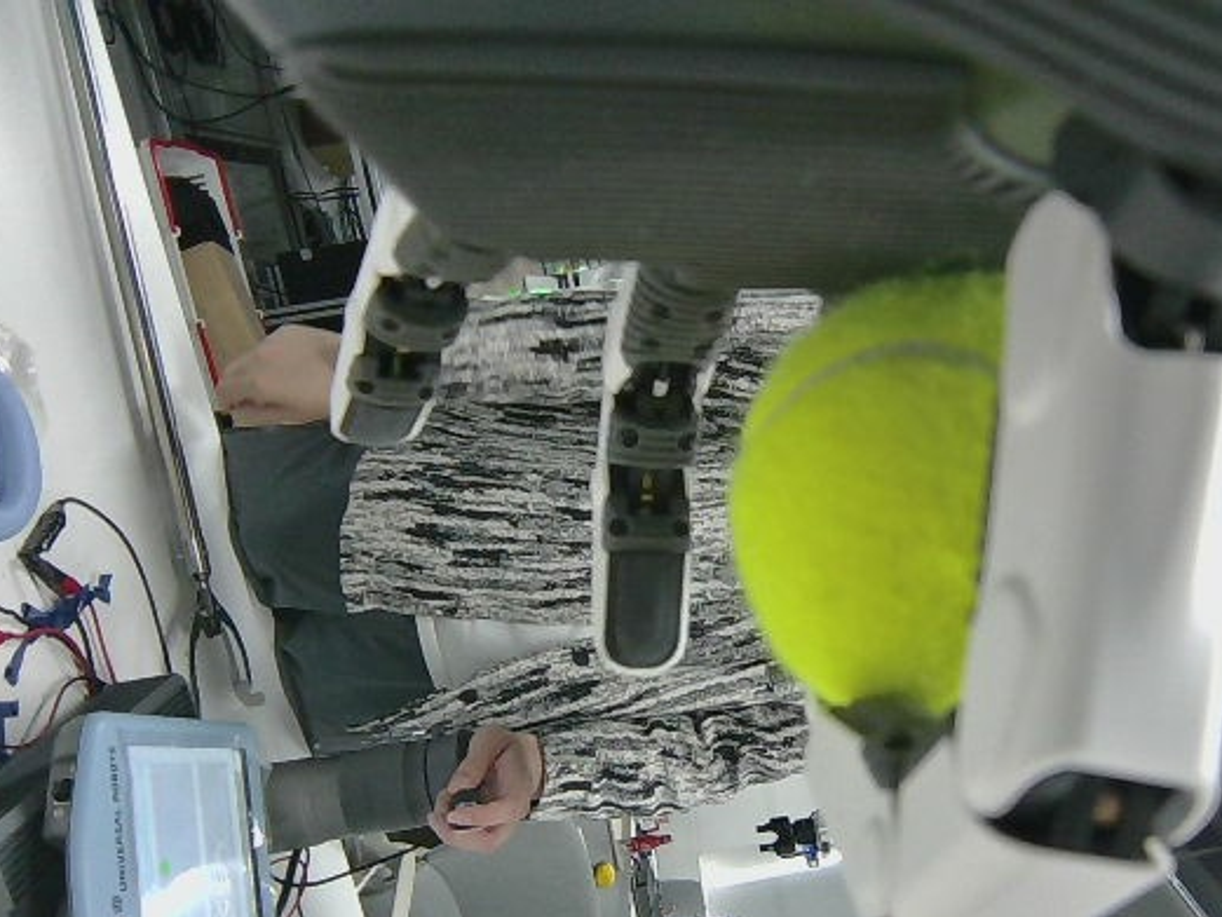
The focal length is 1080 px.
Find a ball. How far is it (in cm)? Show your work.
Pixel: (861, 467)
Edges: (836, 706), (880, 284)
Apparent size = √((880 − 836)² + (706 − 284)²) = 424 px
Physical size ≈ 4.3 cm
Depth = focal length × physical size / apparent size = 1080 × 4.3 / 424 = 11.0 cm
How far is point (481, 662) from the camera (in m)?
1.074
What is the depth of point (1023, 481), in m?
0.076
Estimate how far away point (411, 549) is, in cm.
104.9
